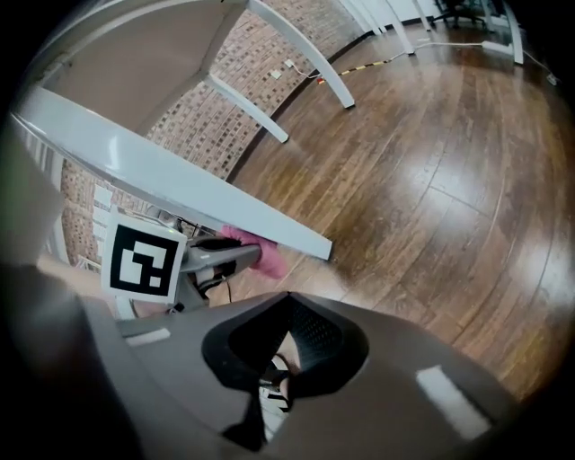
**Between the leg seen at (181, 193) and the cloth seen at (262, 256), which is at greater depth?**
The cloth

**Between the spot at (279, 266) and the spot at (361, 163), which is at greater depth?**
The spot at (361, 163)

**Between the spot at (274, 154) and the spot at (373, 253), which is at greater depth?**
The spot at (274, 154)

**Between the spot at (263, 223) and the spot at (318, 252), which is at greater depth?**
The spot at (318, 252)

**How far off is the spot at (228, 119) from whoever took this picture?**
1.159 meters

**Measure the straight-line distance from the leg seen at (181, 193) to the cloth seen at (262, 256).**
0.143 meters

